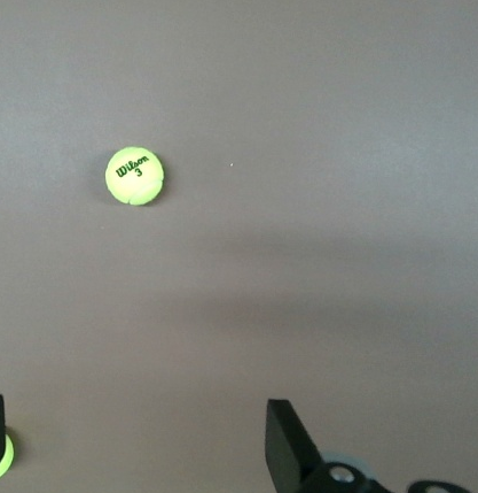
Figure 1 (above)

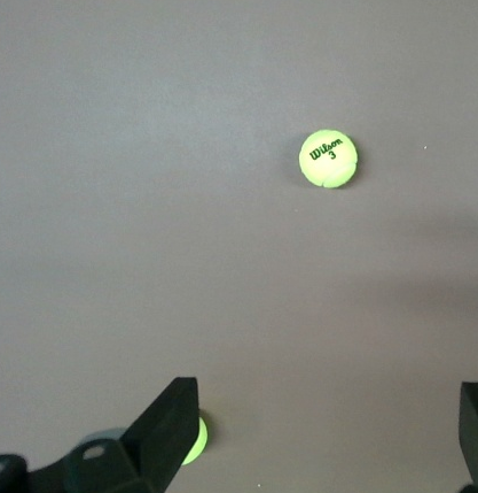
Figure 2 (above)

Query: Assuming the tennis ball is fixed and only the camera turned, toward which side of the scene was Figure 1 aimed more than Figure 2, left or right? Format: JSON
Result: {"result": "right"}
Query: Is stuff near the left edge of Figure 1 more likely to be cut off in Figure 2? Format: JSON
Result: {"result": "no"}
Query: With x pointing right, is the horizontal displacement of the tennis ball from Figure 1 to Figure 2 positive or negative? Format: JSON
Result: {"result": "positive"}
